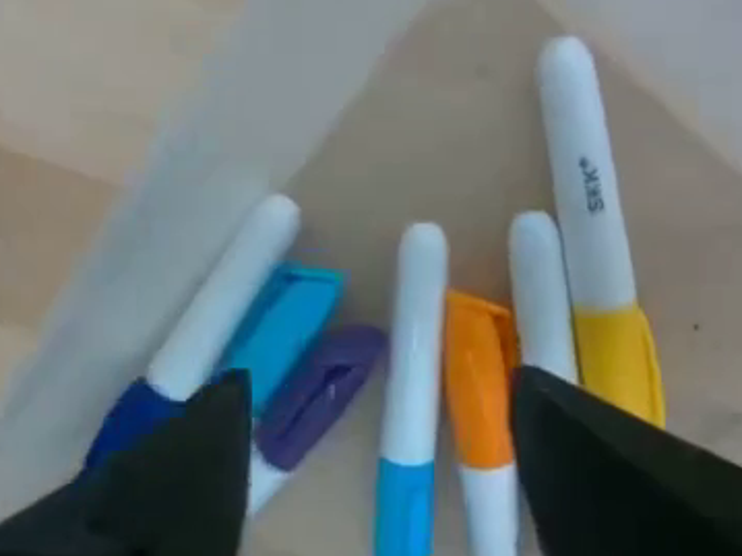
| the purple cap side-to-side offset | left by 1.0 centimetres |
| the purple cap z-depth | 14.2 centimetres |
